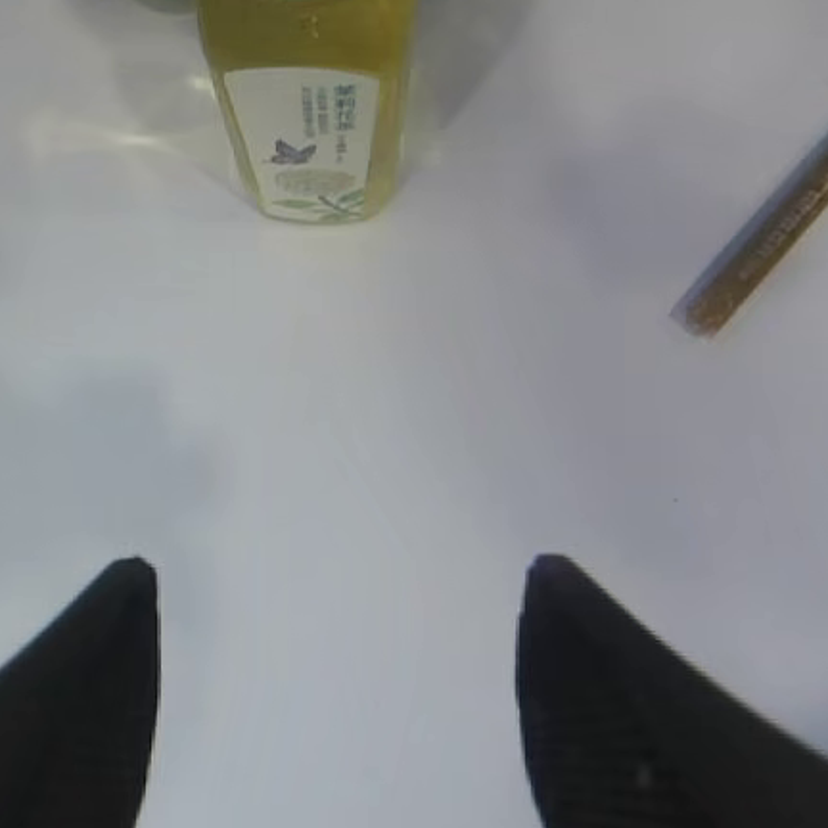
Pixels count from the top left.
[request] Quick check: fingertips to the bottle seen at 303,22, along the approach axis, how far (millimetres)? Tell me briefly.
[reply] 158 mm along the approach axis.
[request] Does the extended centerline of the gripper come within 29 mm of the bottle seen at 303,22?
[reply] No
